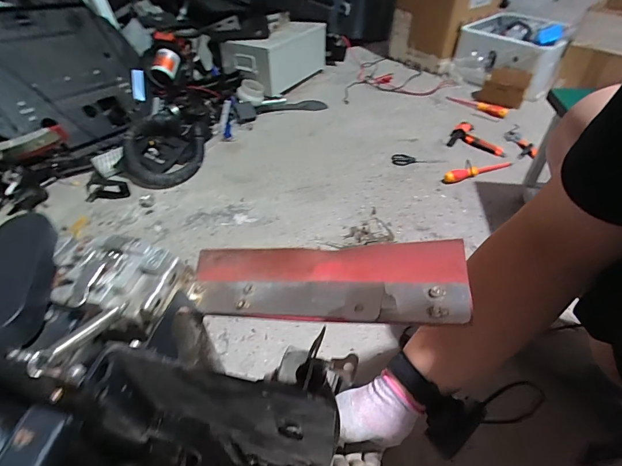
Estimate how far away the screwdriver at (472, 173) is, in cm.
112.0
